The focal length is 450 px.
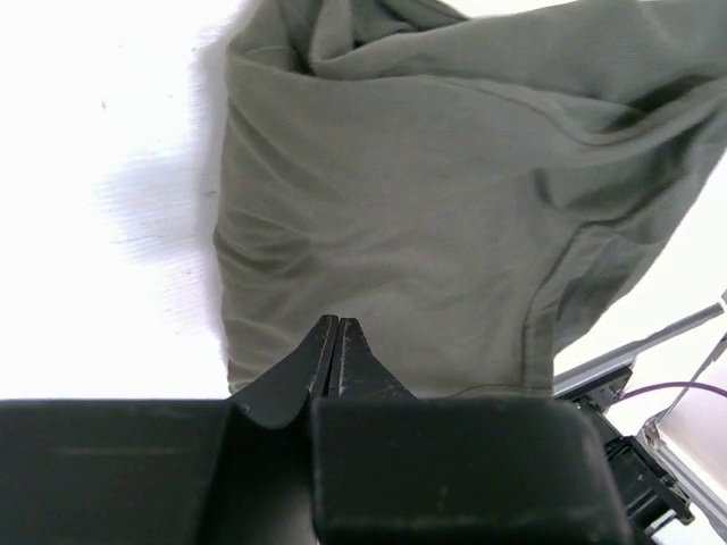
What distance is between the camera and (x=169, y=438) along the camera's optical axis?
1.27 inches

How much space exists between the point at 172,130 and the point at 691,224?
0.457 m

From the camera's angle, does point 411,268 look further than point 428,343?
No

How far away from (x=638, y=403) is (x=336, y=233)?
69.0 centimetres

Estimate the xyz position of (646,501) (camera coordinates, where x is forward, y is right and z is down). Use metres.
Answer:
(0.438, 0.290, 0.223)

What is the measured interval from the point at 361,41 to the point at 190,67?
6.6 centimetres

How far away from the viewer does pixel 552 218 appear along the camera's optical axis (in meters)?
0.231

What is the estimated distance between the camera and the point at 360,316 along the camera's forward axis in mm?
240

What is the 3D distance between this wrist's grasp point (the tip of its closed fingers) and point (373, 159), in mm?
61

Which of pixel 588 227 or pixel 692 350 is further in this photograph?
pixel 692 350

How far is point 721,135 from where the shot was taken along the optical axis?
0.177 metres

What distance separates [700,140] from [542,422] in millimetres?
201

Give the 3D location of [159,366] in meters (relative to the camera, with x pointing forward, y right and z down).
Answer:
(0.250, -0.110, 0.050)

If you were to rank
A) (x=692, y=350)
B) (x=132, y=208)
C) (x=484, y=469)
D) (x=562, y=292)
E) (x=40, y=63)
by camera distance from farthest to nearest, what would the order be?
(x=692, y=350), (x=562, y=292), (x=132, y=208), (x=40, y=63), (x=484, y=469)

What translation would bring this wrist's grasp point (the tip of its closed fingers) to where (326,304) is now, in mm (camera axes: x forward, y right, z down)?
(71, -9, -3)

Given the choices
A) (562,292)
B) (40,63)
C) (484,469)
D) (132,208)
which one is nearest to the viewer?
(484,469)

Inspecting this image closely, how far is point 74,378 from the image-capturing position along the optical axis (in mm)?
231

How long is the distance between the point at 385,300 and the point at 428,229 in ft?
0.154

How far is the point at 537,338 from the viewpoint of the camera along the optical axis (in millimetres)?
290

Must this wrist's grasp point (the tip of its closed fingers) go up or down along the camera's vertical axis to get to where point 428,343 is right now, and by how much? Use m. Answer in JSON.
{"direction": "down", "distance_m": 0.025}

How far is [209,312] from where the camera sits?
24.3 cm

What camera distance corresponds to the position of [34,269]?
0.190m

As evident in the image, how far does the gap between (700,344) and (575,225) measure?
1.874 ft

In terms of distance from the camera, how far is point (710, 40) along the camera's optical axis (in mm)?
173

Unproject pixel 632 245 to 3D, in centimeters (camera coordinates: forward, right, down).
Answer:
(23.1, 14.5, -1.6)

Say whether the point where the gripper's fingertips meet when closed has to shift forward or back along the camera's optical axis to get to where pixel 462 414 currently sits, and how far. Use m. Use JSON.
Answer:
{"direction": "back", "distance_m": 0.116}
